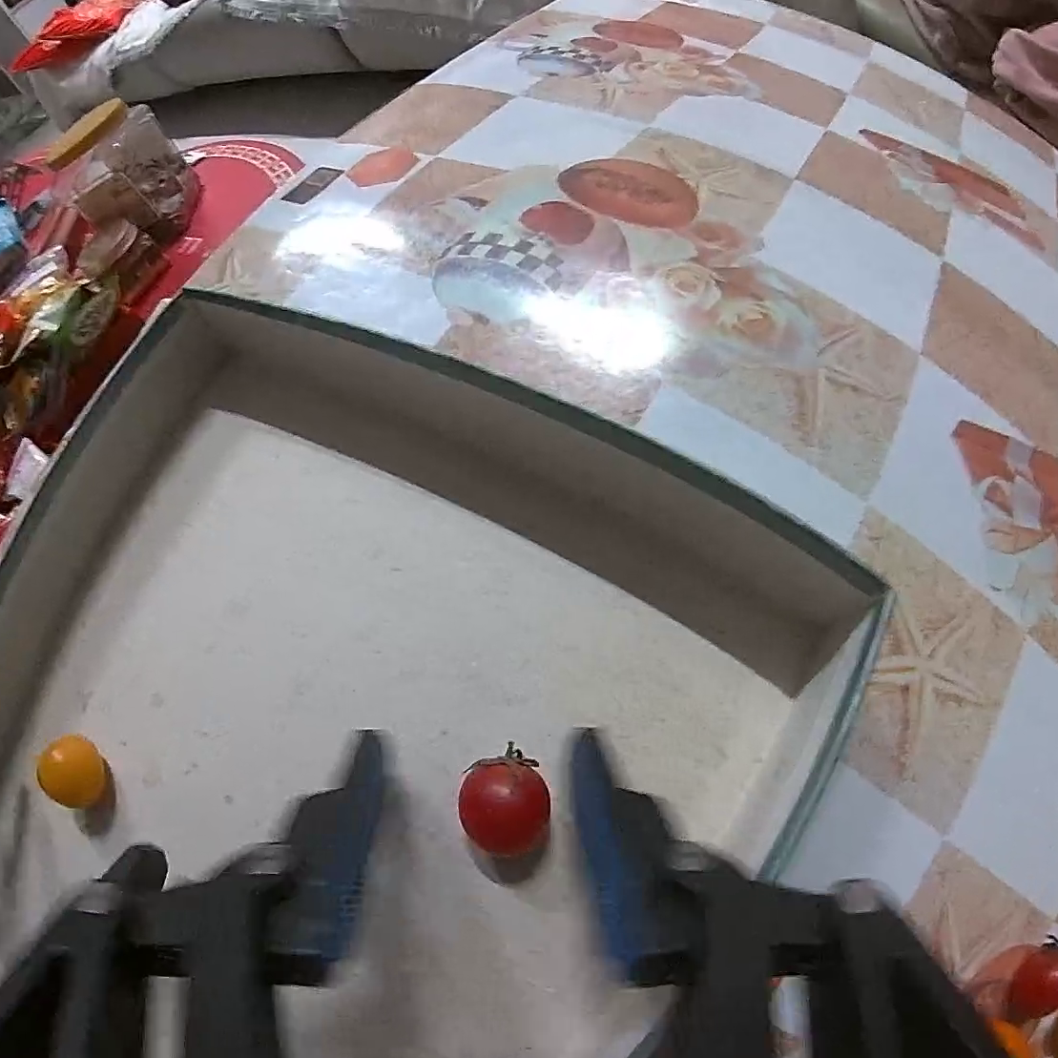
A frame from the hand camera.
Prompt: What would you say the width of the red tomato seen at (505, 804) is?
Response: My estimate is 20 mm.

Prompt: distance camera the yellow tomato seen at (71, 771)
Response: The camera is 129 mm from the yellow tomato seen at (71, 771).

